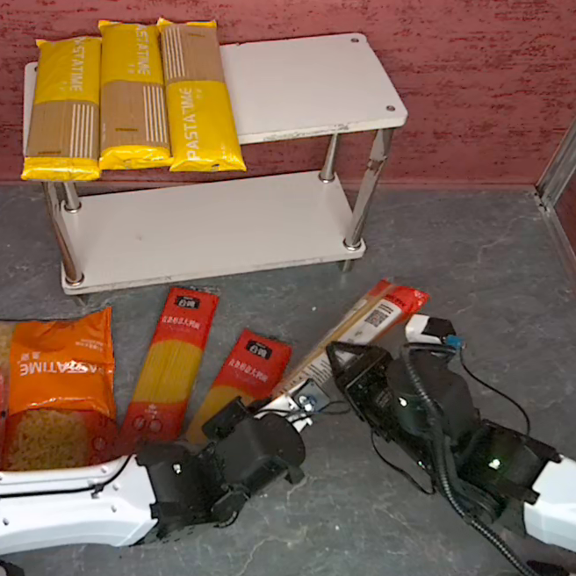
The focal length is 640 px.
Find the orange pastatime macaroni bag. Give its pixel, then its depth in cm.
(66, 356), 93.1 cm
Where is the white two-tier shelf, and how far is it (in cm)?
(333, 86), 87.1 cm
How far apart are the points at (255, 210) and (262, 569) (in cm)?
58.3
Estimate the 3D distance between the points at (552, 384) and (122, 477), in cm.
73.9
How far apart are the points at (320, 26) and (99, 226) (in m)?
0.492
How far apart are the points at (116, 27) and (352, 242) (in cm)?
50.2
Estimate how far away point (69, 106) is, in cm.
80.3
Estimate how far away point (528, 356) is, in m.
1.003
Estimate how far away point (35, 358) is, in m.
0.922
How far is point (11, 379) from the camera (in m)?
0.917
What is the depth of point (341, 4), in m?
0.962
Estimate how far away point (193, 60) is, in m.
0.864
